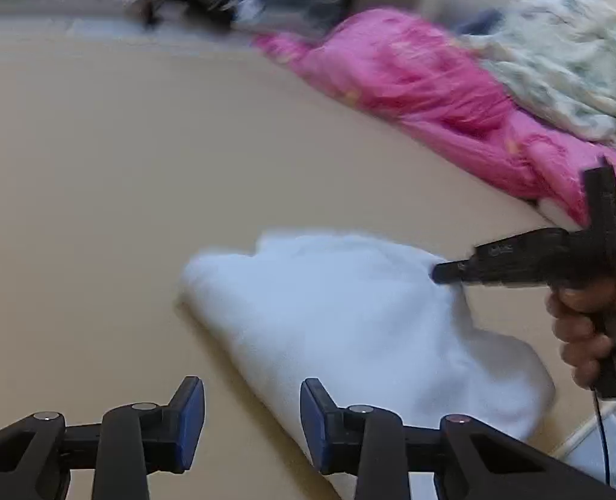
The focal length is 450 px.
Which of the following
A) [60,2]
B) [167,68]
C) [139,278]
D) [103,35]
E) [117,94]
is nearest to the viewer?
[139,278]

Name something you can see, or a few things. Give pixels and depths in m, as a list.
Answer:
- pale green floral cloth (592,64): 1.146 m
- crumpled pink garment (459,106): 1.177 m

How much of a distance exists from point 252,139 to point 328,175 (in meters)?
0.150

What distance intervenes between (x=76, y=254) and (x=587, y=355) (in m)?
0.428

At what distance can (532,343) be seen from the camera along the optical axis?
518mm

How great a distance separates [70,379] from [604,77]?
149.5 centimetres

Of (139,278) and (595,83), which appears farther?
(595,83)

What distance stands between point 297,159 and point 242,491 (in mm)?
585

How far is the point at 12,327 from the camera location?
27.9 centimetres

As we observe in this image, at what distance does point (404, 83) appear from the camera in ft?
3.988

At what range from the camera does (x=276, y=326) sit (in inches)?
12.19

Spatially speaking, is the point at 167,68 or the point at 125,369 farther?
the point at 167,68

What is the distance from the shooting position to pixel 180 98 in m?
0.845

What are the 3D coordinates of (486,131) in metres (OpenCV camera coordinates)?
(0.517, -0.343, 1.192)

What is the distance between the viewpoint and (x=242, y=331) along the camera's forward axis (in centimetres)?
31.0

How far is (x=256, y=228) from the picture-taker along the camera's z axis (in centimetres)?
51.3

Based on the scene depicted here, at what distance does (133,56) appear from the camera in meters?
1.062

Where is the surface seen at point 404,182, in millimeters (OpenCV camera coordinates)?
(185, -129, 843)
